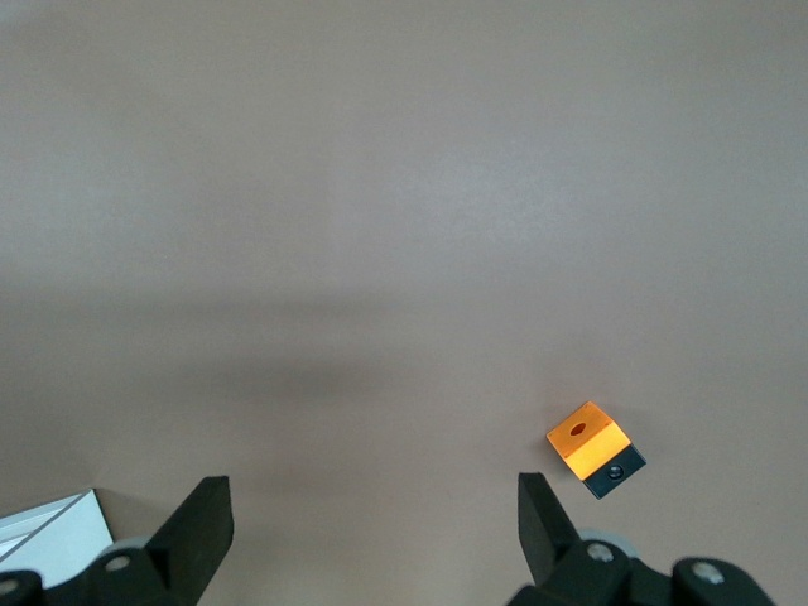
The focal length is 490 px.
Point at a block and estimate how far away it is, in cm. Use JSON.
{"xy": [590, 442], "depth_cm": 54.1}
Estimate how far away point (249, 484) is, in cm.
62.5
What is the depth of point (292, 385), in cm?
60.8
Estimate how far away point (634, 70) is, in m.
0.56
